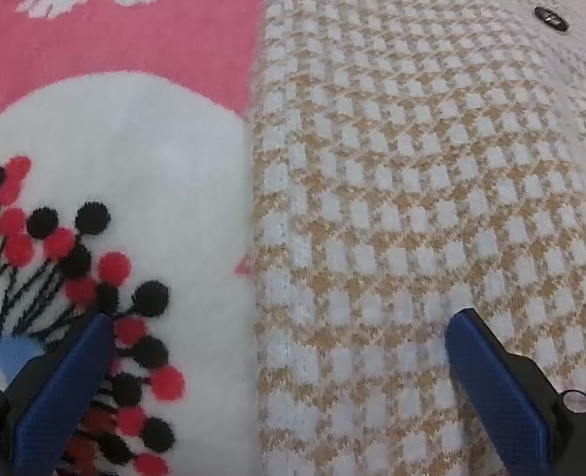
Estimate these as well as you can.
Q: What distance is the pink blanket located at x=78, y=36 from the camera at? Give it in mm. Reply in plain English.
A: The pink blanket located at x=78, y=36 appears at a camera distance of 136 mm.
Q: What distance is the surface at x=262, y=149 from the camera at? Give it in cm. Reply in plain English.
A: The surface at x=262, y=149 sits 12.2 cm from the camera.
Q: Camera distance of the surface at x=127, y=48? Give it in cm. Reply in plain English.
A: The camera sees the surface at x=127, y=48 at a depth of 13.8 cm.
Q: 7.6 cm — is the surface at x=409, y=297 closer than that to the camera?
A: no
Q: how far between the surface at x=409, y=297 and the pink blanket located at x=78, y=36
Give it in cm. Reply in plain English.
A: From the surface at x=409, y=297 to the pink blanket located at x=78, y=36 it is 15.7 cm.
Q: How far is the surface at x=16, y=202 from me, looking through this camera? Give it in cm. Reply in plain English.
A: In camera coordinates, the surface at x=16, y=202 has a depth of 10.3 cm.
